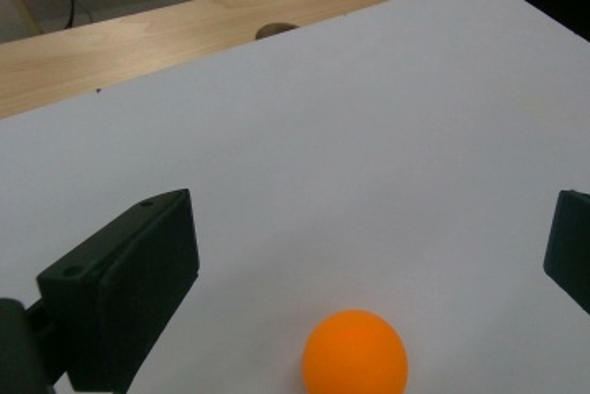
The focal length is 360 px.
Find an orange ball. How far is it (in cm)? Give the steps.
Pixel: (354, 358)
Edges: (304, 352), (403, 352)
Apparent size = 403 - 304 = 99 px
Physical size ≈ 3.6 cm
Distance = focal length * physical size / apparent size = 360 * 3.6 / 99 = 13.1 cm
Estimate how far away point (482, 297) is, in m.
0.179
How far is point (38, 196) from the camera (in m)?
0.175
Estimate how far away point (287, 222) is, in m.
0.187
